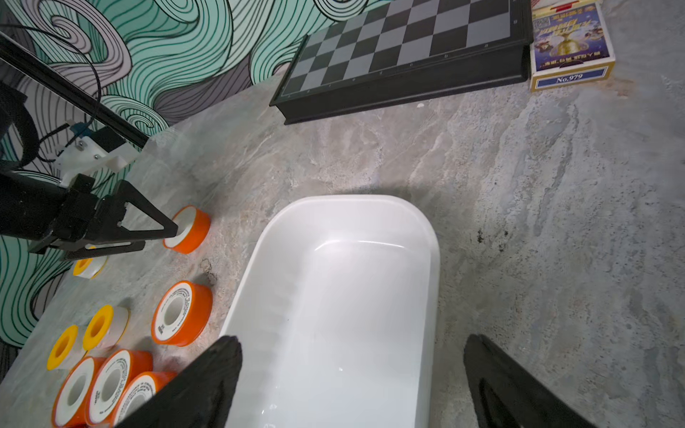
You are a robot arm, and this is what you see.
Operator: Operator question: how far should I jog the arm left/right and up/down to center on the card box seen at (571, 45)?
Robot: The offset is 21.7cm right and 11.9cm up.
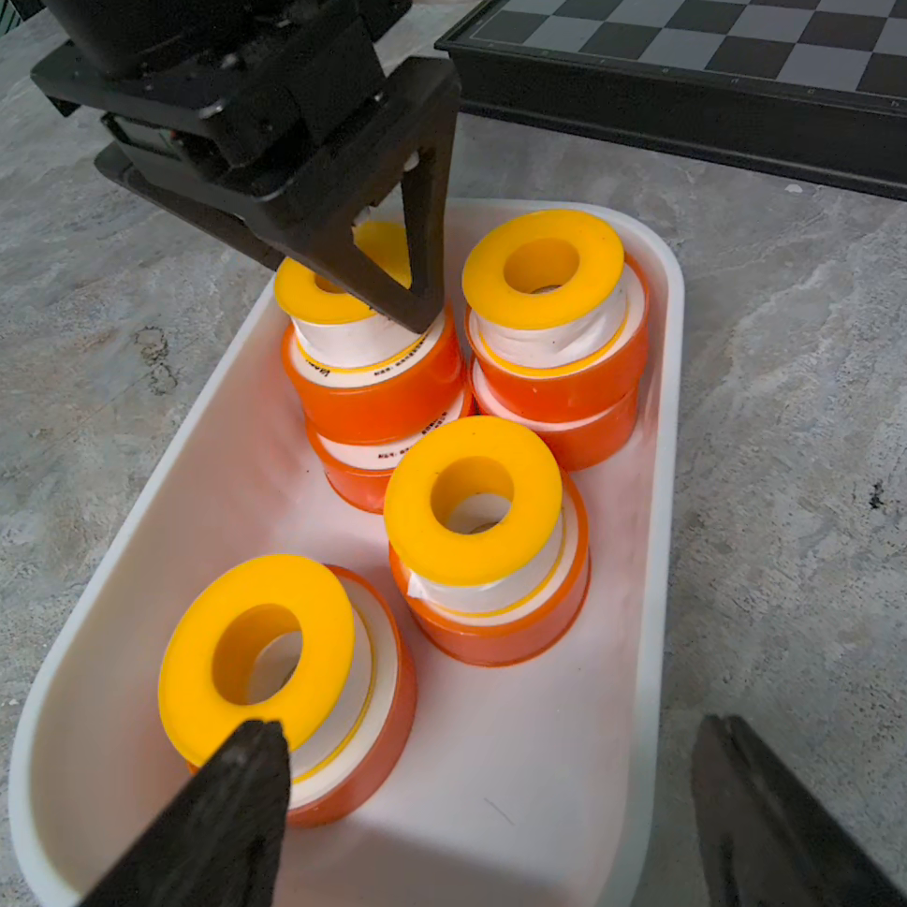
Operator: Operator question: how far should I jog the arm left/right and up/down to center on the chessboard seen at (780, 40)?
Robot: The offset is 17.0cm right and 9.5cm up.
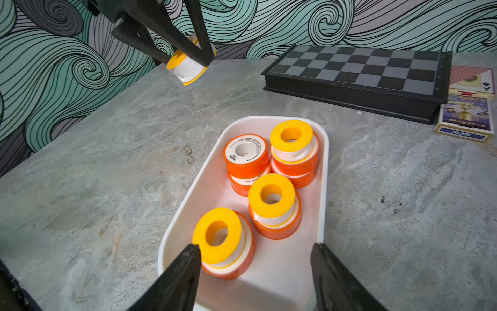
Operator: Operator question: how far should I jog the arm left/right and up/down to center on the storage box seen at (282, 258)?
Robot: The offset is 3.5cm right and 11.2cm down.
